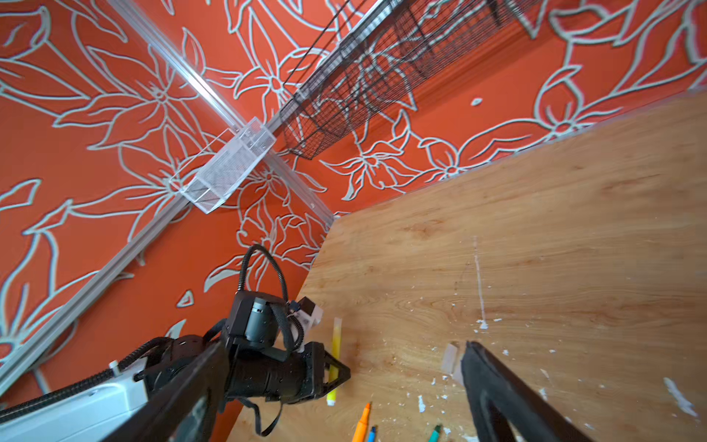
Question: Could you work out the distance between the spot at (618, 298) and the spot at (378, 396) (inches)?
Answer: 13.6 inches

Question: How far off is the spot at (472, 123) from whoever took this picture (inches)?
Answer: 22.4 inches

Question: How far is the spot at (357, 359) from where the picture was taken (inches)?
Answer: 19.0 inches

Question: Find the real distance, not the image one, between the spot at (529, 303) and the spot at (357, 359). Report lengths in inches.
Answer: 12.1 inches

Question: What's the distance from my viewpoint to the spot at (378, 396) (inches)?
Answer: 16.0 inches

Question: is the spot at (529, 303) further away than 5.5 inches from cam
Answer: yes

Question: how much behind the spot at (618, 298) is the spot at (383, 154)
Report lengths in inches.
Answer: 17.0 inches

